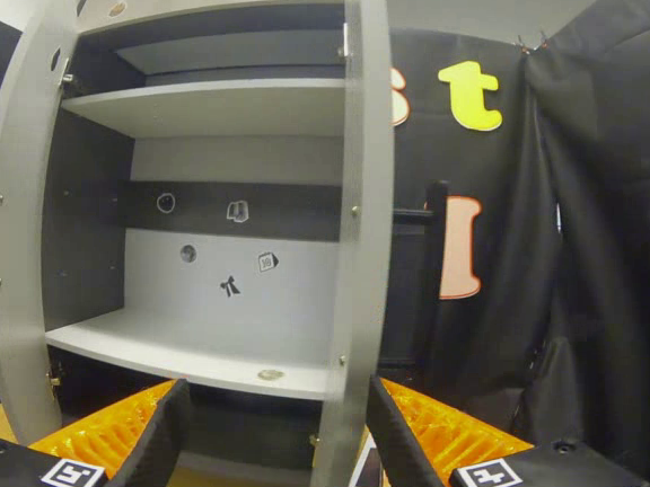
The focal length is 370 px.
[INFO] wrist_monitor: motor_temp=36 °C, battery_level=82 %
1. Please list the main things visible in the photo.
Cabinet with shelves, stickers, black curtain, large letters, gripper fingers
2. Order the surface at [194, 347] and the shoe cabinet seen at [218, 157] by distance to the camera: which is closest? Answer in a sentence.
Pretty sure it's the surface at [194, 347].
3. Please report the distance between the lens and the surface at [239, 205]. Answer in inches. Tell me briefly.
About 29.6 inches from the camera.
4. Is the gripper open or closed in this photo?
It is open.
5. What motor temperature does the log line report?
The log line reports a motor temperature of 36 °C.
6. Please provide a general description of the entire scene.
A pale cabinet with shelves stands on the left, and several small stickers decorate its back panel. To the right, a dark curtain hangs behind large, colourful letter shapes. Orange gripper fingers with black-and-white markers appear along the bottom edge.
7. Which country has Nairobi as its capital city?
Nairobi is the capital city of Kenya.
